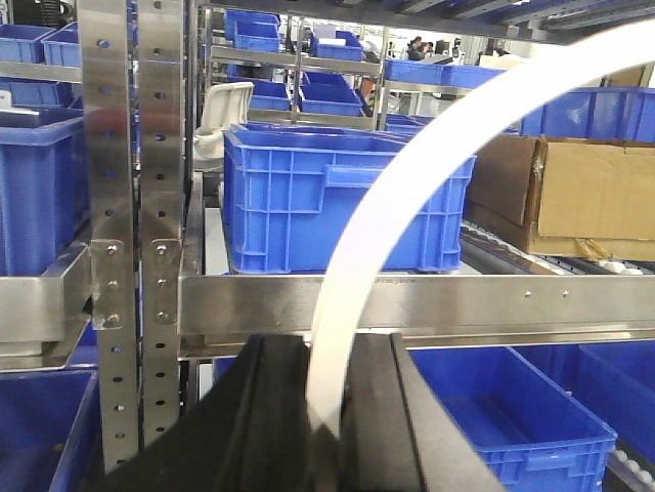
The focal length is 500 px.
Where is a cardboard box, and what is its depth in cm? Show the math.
Location: (563, 197)
Edges: (559, 255), (565, 139)
Apparent size = √((565 − 559)² + (255 − 139)²) = 116 px
Actual size ≈ 19.9 cm
Depth = focal length × actual size ÷ apparent size = 500 × 19.9 ÷ 116 = 85.8 cm
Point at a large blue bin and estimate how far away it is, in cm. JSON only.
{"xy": [526, 425], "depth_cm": 141.5}
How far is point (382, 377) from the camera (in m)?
0.091
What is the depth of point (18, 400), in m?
1.223
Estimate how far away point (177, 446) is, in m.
0.071
